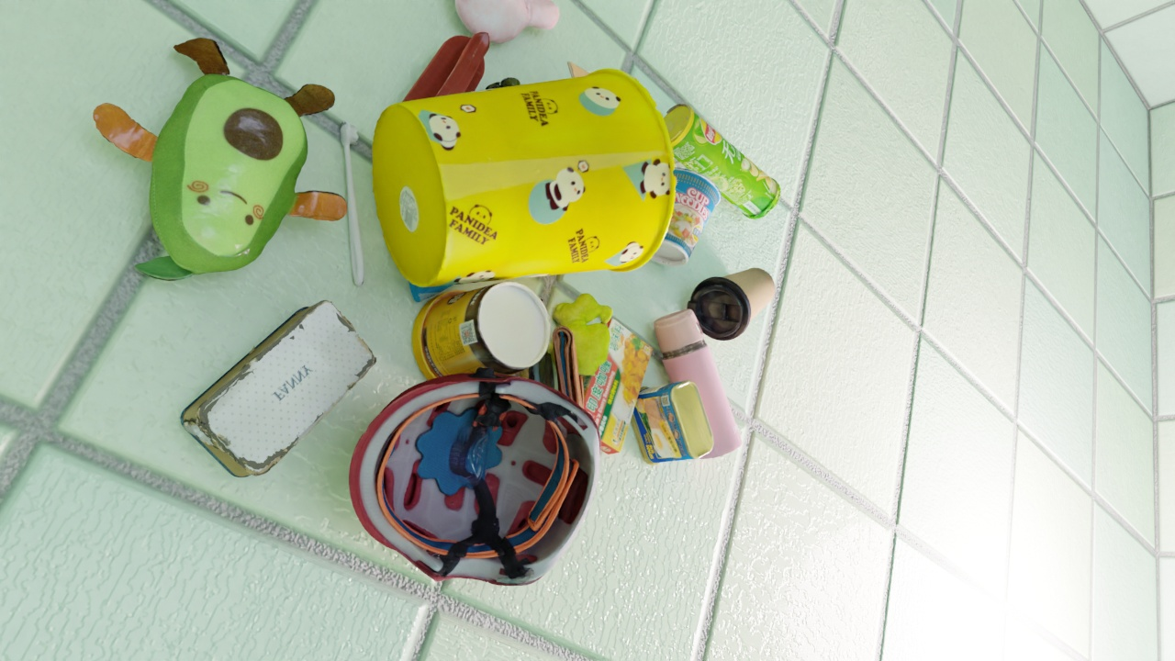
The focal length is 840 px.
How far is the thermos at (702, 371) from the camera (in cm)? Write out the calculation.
Opposite edges: (670, 313), (722, 455)
Actual span parallel to the image plane ~ 20.7 cm
Span in pixels = sqrt((722 - 670)**2 + (455 - 313)**2) = 151 px
Distance = focal length * actual span / span in pixels = 840 * 20.7 / 151 = 115.2 cm
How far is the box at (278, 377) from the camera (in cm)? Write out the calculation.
Opposite edges: (211, 454), (347, 318)
Actual span parallel to the image plane ~ 18.0 cm
Span in pixels = sqrt((347 - 211)**2 + (454 - 318)**2) = 192 px
Distance = focal length * actual span / span in pixels = 840 * 18.0 / 192 = 78.8 cm
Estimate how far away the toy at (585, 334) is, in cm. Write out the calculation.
Opposite edges: (561, 303), (595, 374)
Actual span parallel to the image plane ~ 9.7 cm
Span in pixels = sqrt((595 - 561)**2 + (374 - 303)**2) = 79 px
Distance = focal length * actual span / span in pixels = 840 * 9.7 / 79 = 103.1 cm
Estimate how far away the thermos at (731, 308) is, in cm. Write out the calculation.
Opposite edges: (688, 302), (770, 302)
Actual span parallel to the image plane ~ 11.9 cm
Span in pixels = 770 - 688 = 82 px
Distance = focal length * actual span / span in pixels = 840 * 11.9 / 82 = 121.9 cm
